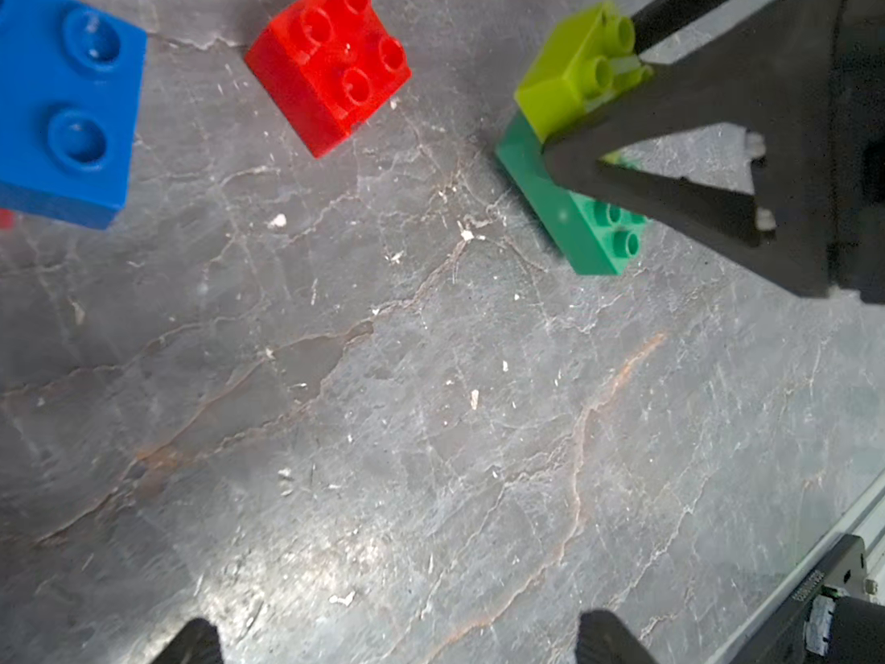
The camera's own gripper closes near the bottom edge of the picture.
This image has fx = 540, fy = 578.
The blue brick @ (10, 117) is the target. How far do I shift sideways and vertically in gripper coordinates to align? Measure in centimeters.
Left by 6.0 cm, up by 8.0 cm.
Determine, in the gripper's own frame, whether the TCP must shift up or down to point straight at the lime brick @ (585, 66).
Up.
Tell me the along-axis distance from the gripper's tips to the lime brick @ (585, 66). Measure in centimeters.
10.8 cm.
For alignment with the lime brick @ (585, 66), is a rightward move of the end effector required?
Yes.
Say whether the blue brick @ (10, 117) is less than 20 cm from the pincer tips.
Yes.
